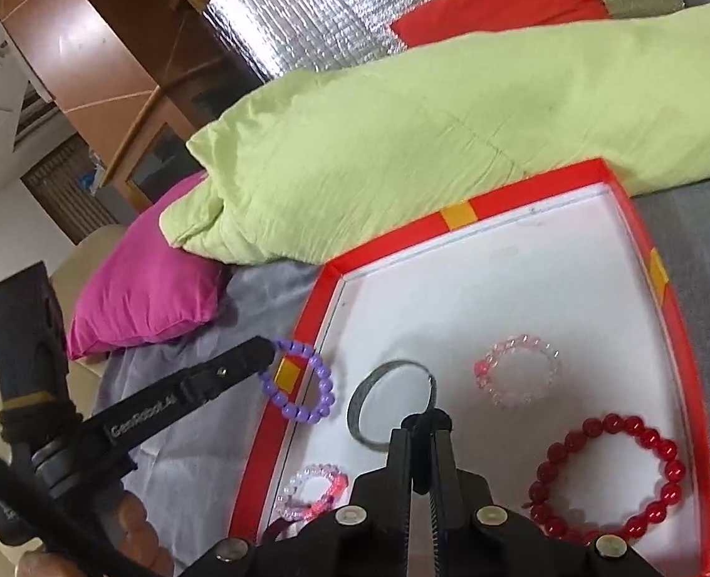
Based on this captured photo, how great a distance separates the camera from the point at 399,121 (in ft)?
0.94

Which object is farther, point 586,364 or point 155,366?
point 155,366

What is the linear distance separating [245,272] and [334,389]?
302 mm

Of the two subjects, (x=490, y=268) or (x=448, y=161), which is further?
(x=448, y=161)

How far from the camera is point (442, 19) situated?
24.44 inches

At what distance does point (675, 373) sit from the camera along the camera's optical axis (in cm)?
12.0

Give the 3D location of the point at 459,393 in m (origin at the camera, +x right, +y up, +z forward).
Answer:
(0.056, -0.056, 0.197)

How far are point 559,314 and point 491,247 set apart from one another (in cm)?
9.1

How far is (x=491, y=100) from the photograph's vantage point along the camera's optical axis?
0.25 meters

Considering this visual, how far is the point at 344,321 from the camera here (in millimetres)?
330

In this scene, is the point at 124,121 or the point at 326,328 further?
the point at 124,121

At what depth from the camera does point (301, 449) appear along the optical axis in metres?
0.25

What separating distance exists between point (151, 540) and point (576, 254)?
286 mm

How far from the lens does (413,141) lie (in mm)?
286

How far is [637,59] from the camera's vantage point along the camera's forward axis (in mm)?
182

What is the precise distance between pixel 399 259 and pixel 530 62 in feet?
0.66

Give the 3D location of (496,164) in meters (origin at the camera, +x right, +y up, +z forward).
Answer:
(0.103, 0.097, 0.267)

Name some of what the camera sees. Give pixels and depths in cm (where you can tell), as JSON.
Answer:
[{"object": "red box", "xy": [681, 336], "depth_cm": 11.1}, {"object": "pink-and-clear bead bracelet", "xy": [315, 492]}, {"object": "pale pink bead bracelet", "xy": [518, 370]}, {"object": "grey-green bangle", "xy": [390, 402]}, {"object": "red bead bracelet", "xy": [608, 477]}, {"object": "purple bead bracelet", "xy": [299, 380]}]
